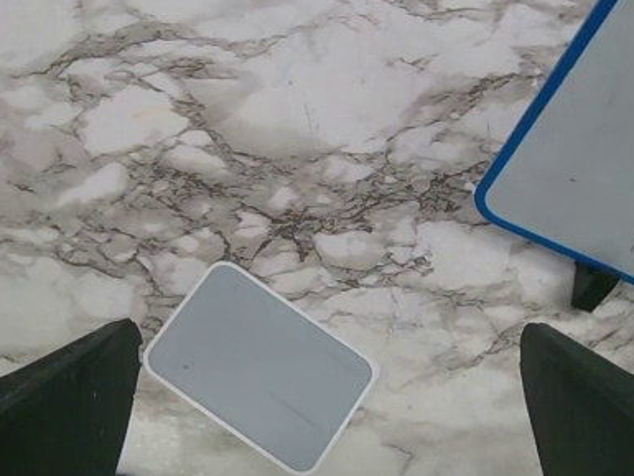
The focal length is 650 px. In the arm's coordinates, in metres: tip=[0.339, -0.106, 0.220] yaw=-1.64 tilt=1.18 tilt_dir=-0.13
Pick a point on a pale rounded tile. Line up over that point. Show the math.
Pale rounded tile: at (261, 389)
Spot straight below the gripper: (296, 403)
Error right in the picture: about -0.018 m
Error up in the picture: about 0.007 m
Picture right, in the arm's axes = (cos(yaw), sin(yaw)) = (cos(-1.64), sin(-1.64)) = (-0.069, -0.998)
Picture up, in the arm's axes = (-sin(yaw), cos(yaw)) = (0.998, -0.069)
Move = error right * picture right + error up * picture up = -0.018 * (-0.069, -0.998) + 0.007 * (0.998, -0.069) = (0.008, 0.017) m
Target = tip + move = (0.339, -0.106) + (0.008, 0.017) = (0.347, -0.089) m
Length of the move = sqrt(0.008^2 + 0.017^2) = 0.019 m
Already lined up (within 0.02 m)? 0.019 < 0.02, so yes
